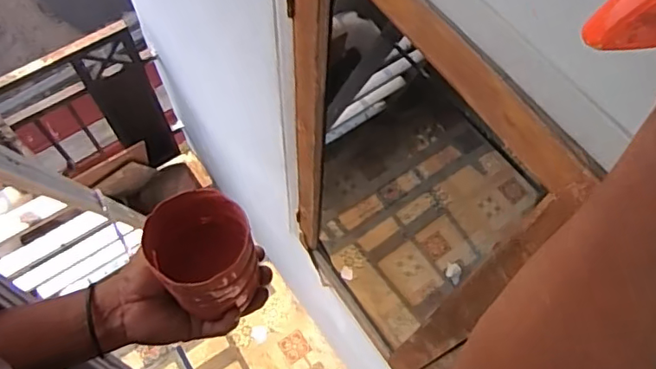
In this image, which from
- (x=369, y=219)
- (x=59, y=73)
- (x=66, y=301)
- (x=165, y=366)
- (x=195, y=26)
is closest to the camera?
(x=66, y=301)

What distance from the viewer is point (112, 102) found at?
1935 millimetres

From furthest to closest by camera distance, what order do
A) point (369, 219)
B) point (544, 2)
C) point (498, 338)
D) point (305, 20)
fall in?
point (369, 219) → point (305, 20) → point (544, 2) → point (498, 338)

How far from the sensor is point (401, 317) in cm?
233.8

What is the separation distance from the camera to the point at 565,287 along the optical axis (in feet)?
0.86

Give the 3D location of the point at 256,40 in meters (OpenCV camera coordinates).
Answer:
(-0.205, -0.413, 1.550)

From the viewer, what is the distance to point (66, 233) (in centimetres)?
134.1

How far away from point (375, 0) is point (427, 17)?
0.241ft

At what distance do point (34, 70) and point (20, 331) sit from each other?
1.47m

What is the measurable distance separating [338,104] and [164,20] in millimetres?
643

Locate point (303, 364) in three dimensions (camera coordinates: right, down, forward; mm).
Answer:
(-102, 746, 2247)

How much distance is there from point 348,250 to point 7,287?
1.97m

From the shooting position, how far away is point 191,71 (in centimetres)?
165.7

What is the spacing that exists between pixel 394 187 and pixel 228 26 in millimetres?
1336

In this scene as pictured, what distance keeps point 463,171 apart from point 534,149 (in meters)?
2.35

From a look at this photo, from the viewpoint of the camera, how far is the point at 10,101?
1.73 m

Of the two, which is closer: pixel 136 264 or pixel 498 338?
pixel 498 338

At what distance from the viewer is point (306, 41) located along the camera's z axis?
31.19 inches

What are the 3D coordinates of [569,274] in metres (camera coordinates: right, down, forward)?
(0.116, 0.043, 0.261)

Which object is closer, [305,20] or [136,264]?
[136,264]

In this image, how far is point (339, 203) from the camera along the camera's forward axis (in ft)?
8.48

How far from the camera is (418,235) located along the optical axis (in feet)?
8.31

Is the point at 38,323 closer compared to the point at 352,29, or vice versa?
the point at 38,323
